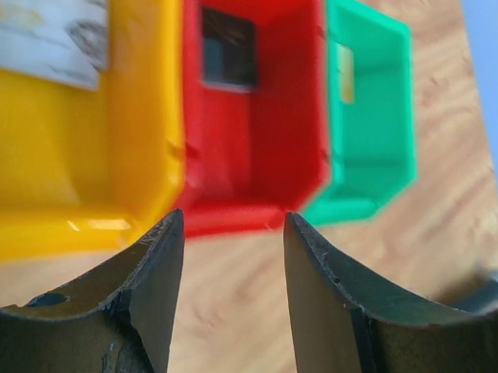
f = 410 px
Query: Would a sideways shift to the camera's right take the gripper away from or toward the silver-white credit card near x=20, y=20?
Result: away from
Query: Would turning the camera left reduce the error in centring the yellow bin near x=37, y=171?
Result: yes
